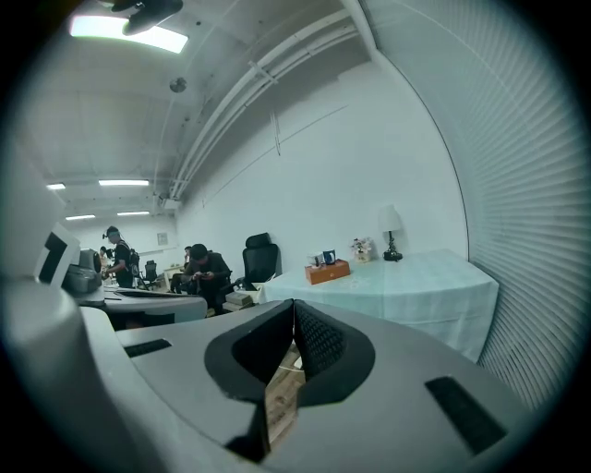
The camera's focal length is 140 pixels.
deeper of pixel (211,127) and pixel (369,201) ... Pixel (211,127)
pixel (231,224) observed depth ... 2.16 metres
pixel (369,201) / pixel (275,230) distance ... 1.03 metres
